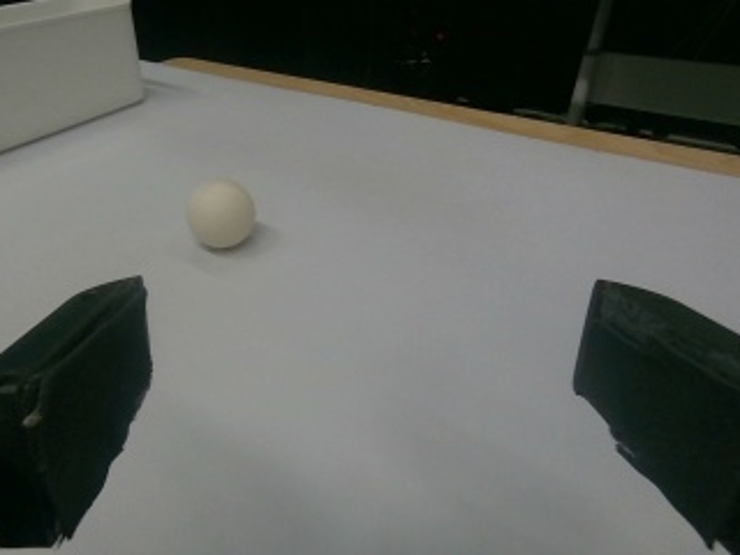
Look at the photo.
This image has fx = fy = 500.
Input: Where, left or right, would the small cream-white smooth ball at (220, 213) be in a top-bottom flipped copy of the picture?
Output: left
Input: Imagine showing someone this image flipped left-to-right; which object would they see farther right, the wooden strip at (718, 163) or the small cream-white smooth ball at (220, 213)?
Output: the small cream-white smooth ball
